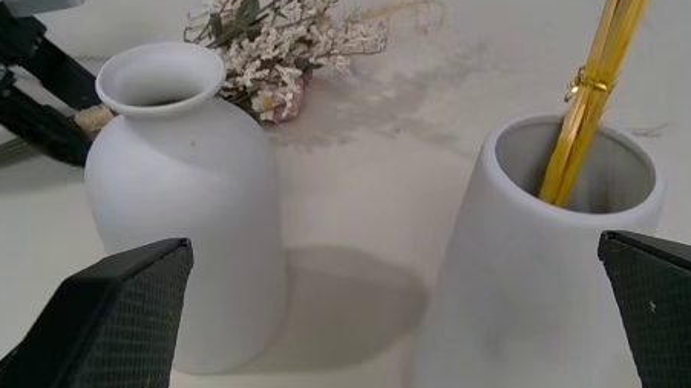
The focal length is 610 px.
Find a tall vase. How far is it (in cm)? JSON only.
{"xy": [183, 164], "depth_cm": 21.4}
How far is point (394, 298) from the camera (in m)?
0.311
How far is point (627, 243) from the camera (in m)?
0.098
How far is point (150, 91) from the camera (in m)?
0.232
